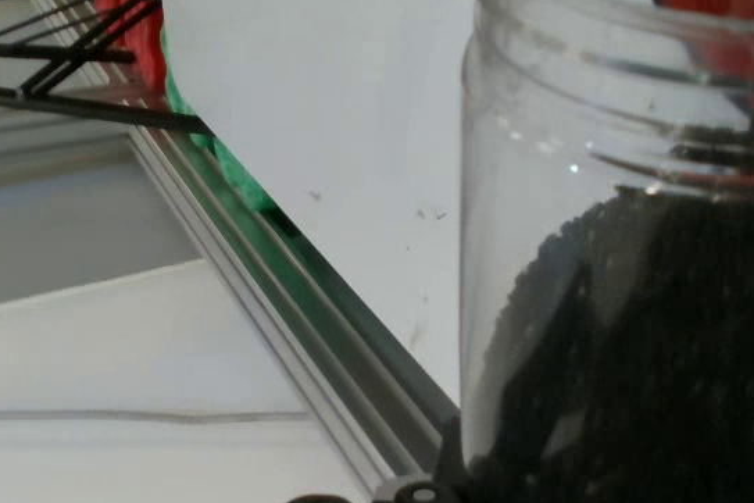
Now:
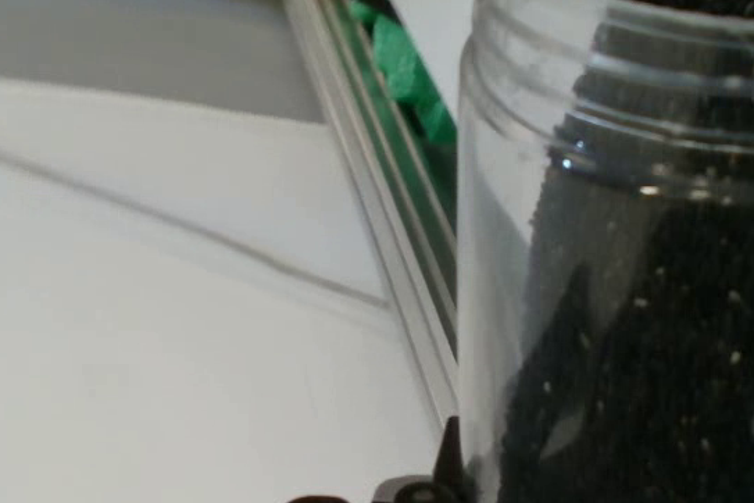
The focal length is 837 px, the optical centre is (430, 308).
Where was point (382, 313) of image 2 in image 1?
[303, 424]
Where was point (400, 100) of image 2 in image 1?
[261, 208]
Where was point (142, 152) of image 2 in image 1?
[16, 354]
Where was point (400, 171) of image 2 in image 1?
[278, 276]
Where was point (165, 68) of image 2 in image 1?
[25, 262]
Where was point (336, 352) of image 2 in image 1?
[266, 484]
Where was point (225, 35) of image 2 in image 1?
[81, 207]
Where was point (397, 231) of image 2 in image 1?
[288, 338]
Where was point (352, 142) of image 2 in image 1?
[227, 265]
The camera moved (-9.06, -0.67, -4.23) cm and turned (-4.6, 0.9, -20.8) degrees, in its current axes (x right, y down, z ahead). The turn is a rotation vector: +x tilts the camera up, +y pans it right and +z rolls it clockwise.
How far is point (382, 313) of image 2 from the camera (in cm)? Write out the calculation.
Match in image 1: (303, 424)
Lens distortion: small
Without the rotation = (303, 424) rotated by (4.6, -0.9, 20.8) degrees = (270, 303)
Parallax in x = 270 − 382 = -112 px
Pixels from centre = 270 − 430 = -160 px
Depth = (focal length × move right − pixels from centre × move ahead) ÷ parallax = (837 × (-9.06) − (-160) × (-4.23)) ÷ (-112) = (-7583.22 − 676.8) ÷ (-112) = -8260.02 ÷ (-112) = 73.8 cm
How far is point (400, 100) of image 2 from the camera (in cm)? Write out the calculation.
Match in image 1: (261, 208)
Lens distortion: small
Without the rotation = (261, 208) rotated by (4.6, -0.9, 20.8) degrees = (304, 83)
Parallax in x = 304 − 400 = -96 px
Pixels from centre = 304 − 430 = -126 px
Depth = (focal length × move right − pixels from centre × move ahead) ÷ parallax = (837 × (-9.06) − (-126) × (-4.23)) ÷ (-96) = (-7583.22 − 532.98) ÷ (-96) = -8116.2 ÷ (-96) = 84.5 cm
